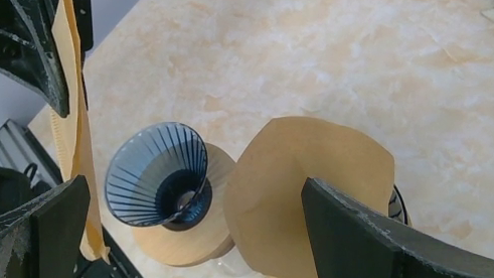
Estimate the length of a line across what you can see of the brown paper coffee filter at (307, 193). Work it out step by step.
Physical size ~ 9.8 cm
Edges: (257, 270), (350, 129)
Size in pixels = sqrt((350 - 257)**2 + (270 - 129)**2) = 169 px
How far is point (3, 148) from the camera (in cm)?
77.2
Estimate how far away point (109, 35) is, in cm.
79.3
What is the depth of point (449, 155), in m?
0.422
